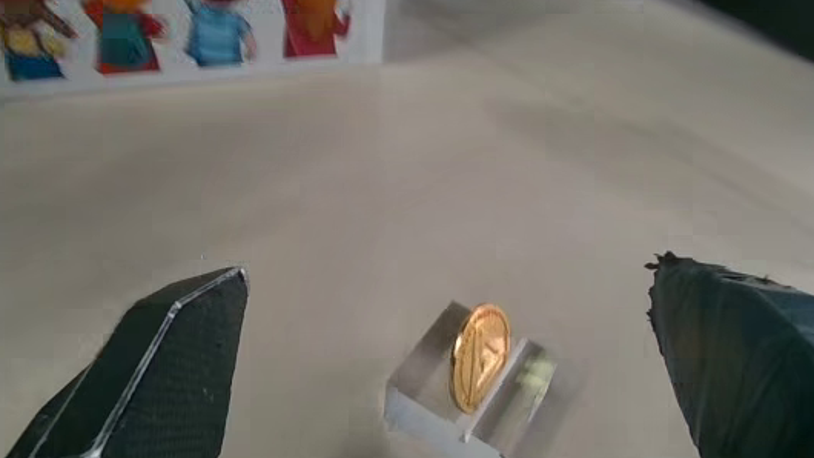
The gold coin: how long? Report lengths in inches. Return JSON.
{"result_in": 0.9}
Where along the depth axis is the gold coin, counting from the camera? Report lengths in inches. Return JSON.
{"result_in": 5.4}
